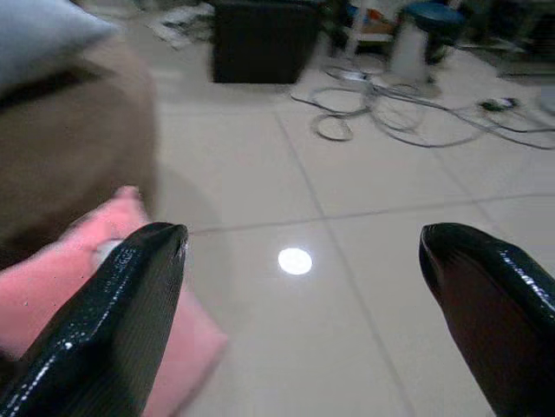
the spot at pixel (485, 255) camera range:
0.076 m.
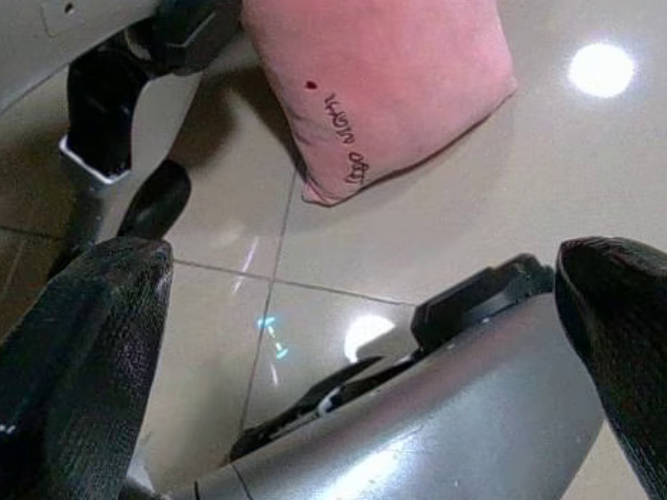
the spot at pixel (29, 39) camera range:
0.277 m.
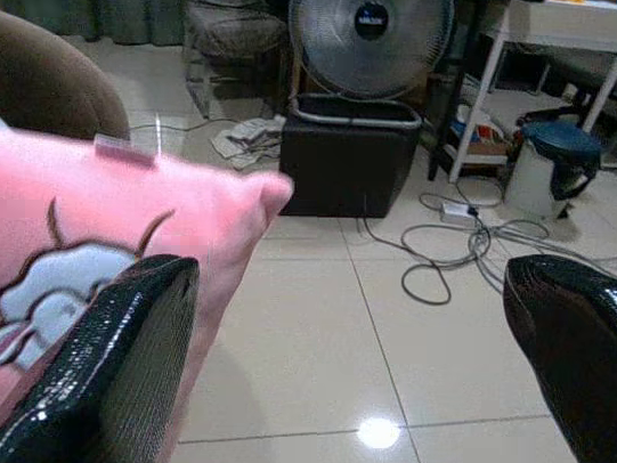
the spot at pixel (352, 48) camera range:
1.316 m.
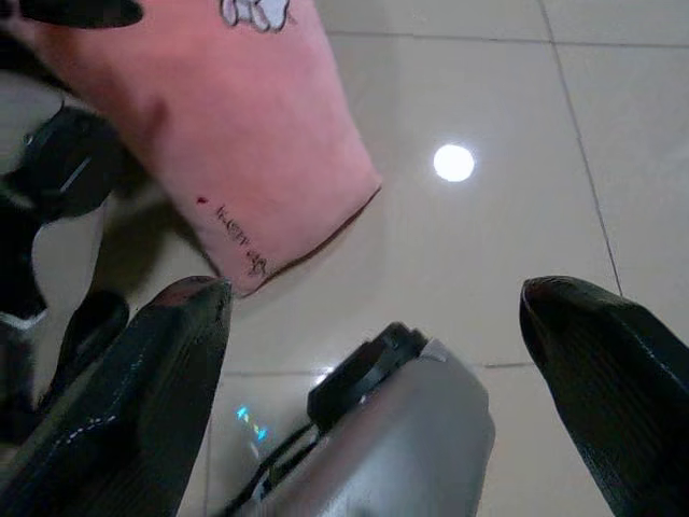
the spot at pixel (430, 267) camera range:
0.612 m.
